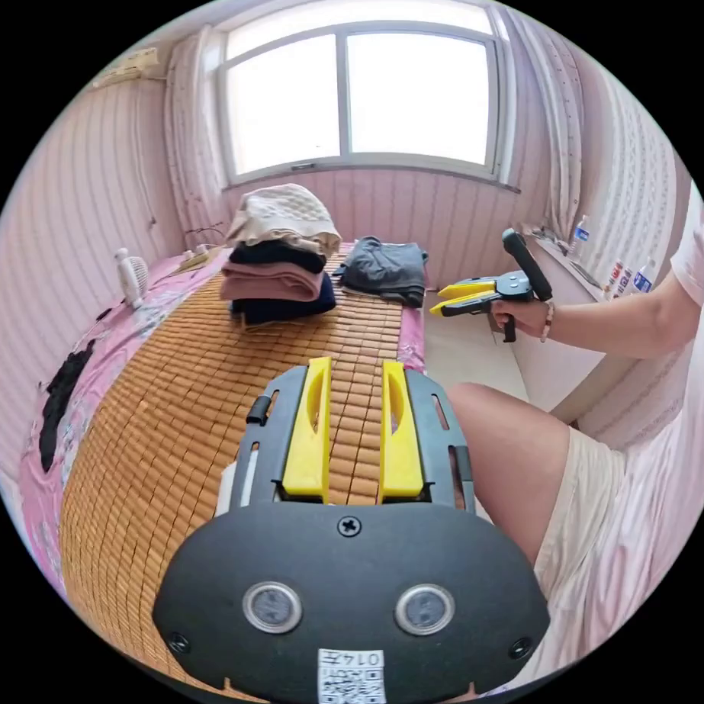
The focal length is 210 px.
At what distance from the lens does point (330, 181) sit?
1303 millimetres

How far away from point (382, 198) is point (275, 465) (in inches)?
67.83

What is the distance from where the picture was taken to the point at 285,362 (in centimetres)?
53.3

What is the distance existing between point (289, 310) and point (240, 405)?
316mm

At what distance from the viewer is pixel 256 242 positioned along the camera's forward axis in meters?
0.493

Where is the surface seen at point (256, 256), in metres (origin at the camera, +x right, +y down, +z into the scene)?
(-0.259, -0.259, 0.519)

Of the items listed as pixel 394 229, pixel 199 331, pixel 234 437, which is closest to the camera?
pixel 234 437

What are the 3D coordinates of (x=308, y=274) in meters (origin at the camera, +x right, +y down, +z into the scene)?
(-0.121, -0.213, 0.567)

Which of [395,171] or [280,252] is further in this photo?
[395,171]

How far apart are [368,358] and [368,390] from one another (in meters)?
0.093

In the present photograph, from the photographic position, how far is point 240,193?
4.803 ft

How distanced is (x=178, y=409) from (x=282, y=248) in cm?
51.1

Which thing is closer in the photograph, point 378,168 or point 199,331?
point 199,331

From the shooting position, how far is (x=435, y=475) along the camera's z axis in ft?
0.201

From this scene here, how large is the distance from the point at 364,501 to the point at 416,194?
171.4 cm

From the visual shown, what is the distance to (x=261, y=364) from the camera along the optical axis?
1.741ft

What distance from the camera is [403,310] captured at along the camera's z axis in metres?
0.680

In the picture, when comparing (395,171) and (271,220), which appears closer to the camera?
(271,220)

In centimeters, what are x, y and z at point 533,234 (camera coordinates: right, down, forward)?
(125.3, -83.1, 102.7)

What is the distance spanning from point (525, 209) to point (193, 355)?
2.132m

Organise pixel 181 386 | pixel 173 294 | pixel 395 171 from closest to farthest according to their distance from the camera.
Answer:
pixel 181 386
pixel 173 294
pixel 395 171

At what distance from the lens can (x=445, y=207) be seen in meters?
1.250

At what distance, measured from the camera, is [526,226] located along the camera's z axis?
109.3cm
